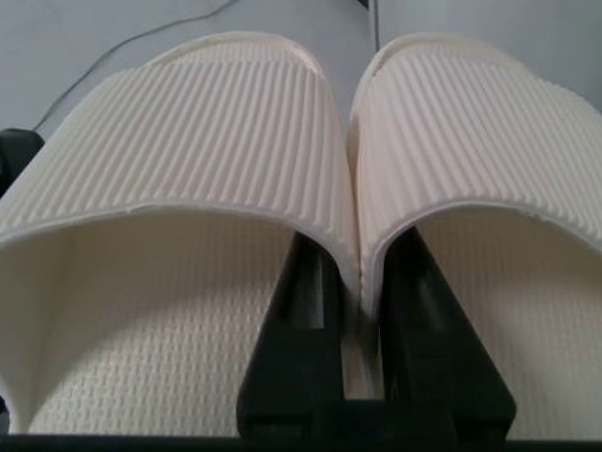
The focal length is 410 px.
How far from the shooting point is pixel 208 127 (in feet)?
0.374

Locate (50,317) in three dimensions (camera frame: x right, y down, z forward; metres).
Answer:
(-0.075, 0.027, 0.127)

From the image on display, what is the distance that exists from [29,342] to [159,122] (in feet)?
0.247

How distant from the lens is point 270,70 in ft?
0.472

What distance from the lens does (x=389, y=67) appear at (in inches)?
6.05

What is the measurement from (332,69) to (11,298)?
92.2cm

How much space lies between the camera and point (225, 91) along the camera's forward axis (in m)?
0.132

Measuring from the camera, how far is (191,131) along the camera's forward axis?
0.113m

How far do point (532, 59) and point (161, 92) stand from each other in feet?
0.899

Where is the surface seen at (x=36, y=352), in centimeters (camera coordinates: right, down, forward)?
(-7.8, 3.7, 12.5)

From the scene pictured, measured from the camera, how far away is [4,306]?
0.376ft

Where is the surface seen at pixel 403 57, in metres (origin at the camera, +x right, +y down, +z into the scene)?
(0.040, -0.065, 0.155)

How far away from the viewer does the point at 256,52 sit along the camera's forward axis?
16.4cm

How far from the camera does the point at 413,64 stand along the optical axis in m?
0.148

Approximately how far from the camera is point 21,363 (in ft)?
0.397
